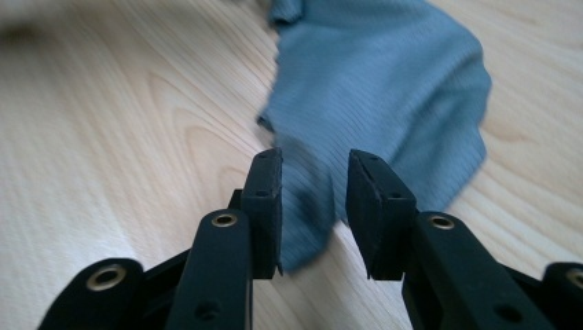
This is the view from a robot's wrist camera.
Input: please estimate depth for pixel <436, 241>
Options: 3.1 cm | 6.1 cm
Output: 6.1 cm
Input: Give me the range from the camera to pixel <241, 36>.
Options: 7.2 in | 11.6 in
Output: 7.2 in
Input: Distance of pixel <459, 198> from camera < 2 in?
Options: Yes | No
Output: No
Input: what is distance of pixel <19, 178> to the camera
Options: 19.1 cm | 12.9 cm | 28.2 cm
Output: 12.9 cm
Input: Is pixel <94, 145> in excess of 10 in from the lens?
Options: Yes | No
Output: No
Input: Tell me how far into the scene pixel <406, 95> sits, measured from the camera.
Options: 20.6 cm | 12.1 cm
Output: 12.1 cm
